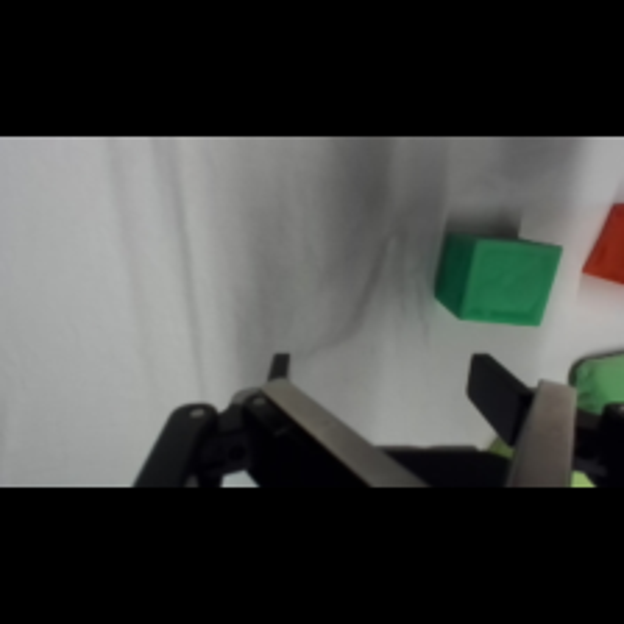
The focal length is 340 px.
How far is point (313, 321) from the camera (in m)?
0.285
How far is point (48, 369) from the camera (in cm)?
30.6
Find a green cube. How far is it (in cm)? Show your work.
Location: (500, 277)
Opposite edges: (491, 320), (502, 237)
Apparent size = sqrt((502 - 491)^2 + (320 - 237)^2) = 84 px
Actual size ≈ 5.5 cm
Depth = focal length * actual size / apparent size = 340 * 5.5 / 84 = 22.3 cm
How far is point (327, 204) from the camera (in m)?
0.258
